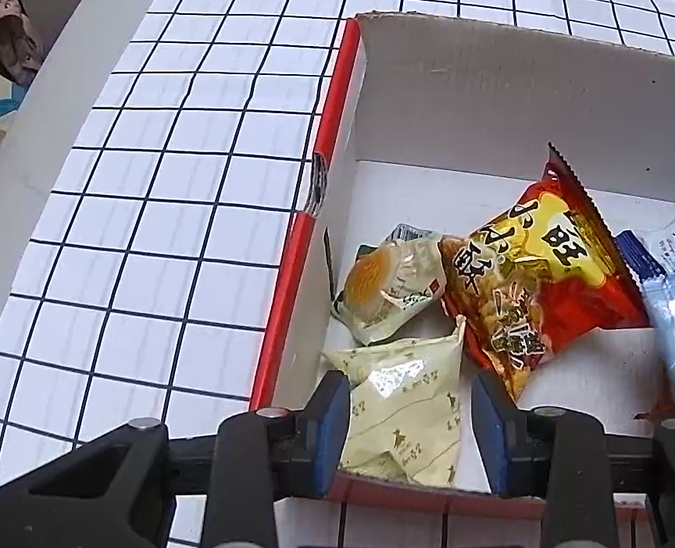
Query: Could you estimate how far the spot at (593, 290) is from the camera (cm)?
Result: 24 cm
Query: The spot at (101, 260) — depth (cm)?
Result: 33 cm
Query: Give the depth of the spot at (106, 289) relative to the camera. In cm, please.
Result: 32 cm
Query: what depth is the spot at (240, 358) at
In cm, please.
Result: 30 cm
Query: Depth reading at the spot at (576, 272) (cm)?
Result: 24 cm
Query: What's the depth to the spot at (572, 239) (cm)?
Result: 25 cm
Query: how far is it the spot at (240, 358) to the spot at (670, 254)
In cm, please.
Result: 25 cm
